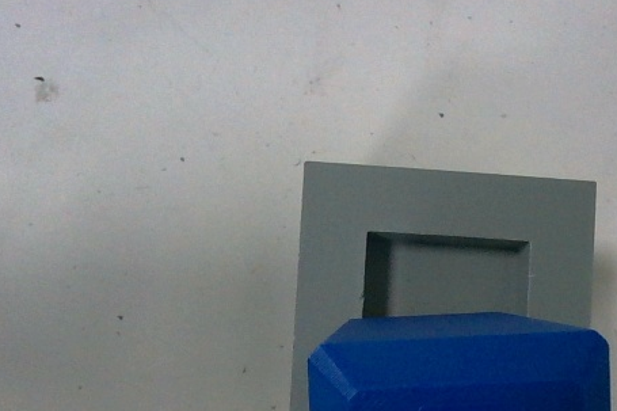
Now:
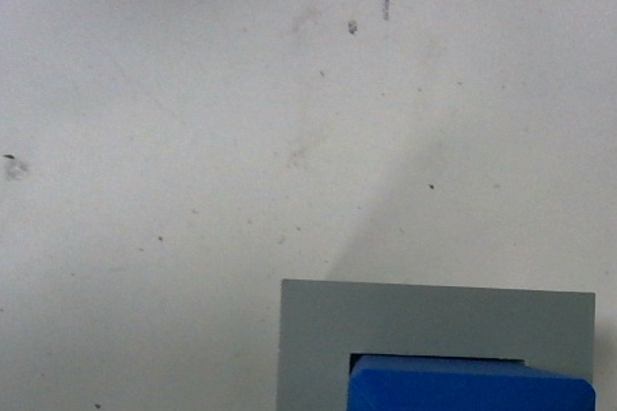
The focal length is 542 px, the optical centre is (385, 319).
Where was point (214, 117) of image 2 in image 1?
[236, 45]
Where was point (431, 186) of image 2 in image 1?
[441, 114]
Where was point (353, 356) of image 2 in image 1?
[369, 234]
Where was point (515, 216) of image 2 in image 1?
[521, 144]
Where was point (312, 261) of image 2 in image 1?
hidden
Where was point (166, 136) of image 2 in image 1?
[189, 62]
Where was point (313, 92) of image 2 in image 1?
[330, 23]
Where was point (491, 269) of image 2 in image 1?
hidden
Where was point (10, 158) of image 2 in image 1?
[40, 80]
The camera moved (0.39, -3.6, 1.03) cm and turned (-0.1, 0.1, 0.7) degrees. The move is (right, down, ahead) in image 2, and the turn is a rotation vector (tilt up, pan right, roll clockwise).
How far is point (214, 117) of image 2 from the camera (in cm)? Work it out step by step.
In image 1: (236, 45)
Lens distortion: small
With the camera's turn undone = (236, 45) rotated by (0.1, -0.1, -0.7) degrees = (232, 46)
Parallax in y = 46 - 117 = -71 px
Pixels from centre = 46 - 319 = -273 px
Depth = (focal length · move down - pixels from centre · move ahead) / parallax = (542 · (-3.6) - (-273) · 1.03) / (-71) = (-1951.2 - (-281.19)) / (-71) = -1670.01 / (-71) = 23.5 cm
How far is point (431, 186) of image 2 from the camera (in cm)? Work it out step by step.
In image 1: (441, 114)
Lens distortion: small
With the camera's turn undone = (441, 114) rotated by (0.1, -0.1, -0.7) degrees = (438, 112)
Parallax in y = 112 - 186 = -74 px
Pixels from centre = 112 - 319 = -207 px
Depth = (focal length · move down - pixels from centre · move ahead) / parallax = (542 · (-3.6) - (-207) · 1.03) / (-74) = (-1951.2 - (-213.21)) / (-74) = -1737.99 / (-74) = 23.5 cm
